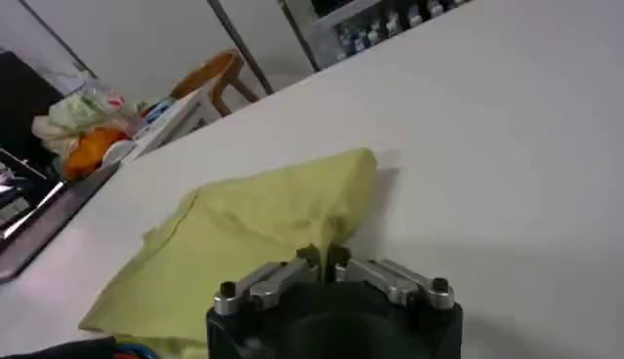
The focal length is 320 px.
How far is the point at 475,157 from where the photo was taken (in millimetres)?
234

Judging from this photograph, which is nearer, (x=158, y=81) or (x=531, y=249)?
(x=531, y=249)

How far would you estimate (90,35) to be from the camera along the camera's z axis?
2.12m

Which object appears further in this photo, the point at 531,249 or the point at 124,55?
the point at 124,55

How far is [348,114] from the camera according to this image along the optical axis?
386 mm

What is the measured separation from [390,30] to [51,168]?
3.975 ft

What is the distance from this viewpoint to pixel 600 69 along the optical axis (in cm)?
23.2

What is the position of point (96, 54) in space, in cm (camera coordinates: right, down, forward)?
(-152.6, -91.2, 221.6)

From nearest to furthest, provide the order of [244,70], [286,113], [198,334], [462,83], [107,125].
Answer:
[198,334] < [462,83] < [286,113] < [107,125] < [244,70]

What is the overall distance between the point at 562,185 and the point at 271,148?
0.32 m

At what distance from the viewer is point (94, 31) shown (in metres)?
2.09

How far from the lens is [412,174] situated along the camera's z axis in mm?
256

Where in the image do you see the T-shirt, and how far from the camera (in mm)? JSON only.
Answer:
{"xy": [253, 239], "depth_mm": 292}

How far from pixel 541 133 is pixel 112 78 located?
277.0cm

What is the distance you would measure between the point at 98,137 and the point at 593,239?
120.1cm

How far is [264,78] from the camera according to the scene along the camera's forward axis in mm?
2026

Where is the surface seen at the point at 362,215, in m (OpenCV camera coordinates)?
(0.036, 0.023, 0.250)

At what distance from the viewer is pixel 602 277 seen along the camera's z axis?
0.472ft
